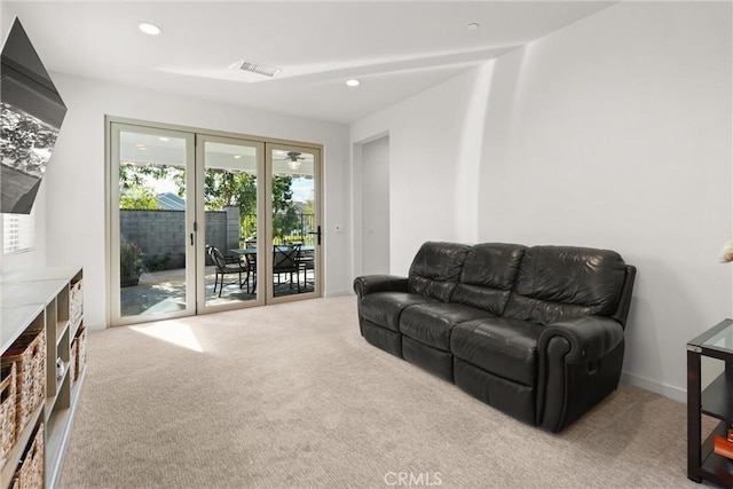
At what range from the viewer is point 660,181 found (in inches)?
92.0

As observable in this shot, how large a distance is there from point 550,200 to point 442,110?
5.48ft

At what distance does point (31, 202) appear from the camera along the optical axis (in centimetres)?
229

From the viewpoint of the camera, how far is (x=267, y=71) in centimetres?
363

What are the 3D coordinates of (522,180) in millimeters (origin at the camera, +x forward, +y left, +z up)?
(3178, -1394, 572)

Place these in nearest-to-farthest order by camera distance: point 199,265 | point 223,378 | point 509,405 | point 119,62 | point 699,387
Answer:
point 699,387
point 509,405
point 223,378
point 119,62
point 199,265

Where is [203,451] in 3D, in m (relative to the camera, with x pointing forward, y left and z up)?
(1.79, 0.82, -1.04)

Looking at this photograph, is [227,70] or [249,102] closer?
[227,70]

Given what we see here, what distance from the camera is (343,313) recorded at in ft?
14.9

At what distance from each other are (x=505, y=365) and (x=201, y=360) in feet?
7.87

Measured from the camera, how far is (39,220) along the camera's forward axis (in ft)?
11.2

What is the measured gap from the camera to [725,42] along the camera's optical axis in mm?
2084

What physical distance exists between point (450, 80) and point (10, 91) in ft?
11.7

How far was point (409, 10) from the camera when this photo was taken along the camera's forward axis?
2607 mm

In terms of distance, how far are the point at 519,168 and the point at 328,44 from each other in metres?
2.01

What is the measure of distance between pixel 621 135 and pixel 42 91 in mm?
3735

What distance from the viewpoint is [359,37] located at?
9.77 feet

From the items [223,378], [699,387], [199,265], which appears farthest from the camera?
[199,265]

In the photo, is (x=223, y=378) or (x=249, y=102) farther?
(x=249, y=102)

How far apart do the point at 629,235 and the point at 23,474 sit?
3.34m

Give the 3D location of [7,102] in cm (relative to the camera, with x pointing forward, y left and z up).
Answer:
(165, 166, 66)

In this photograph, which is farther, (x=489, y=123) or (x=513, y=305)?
(x=489, y=123)

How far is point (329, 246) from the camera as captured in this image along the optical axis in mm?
5566
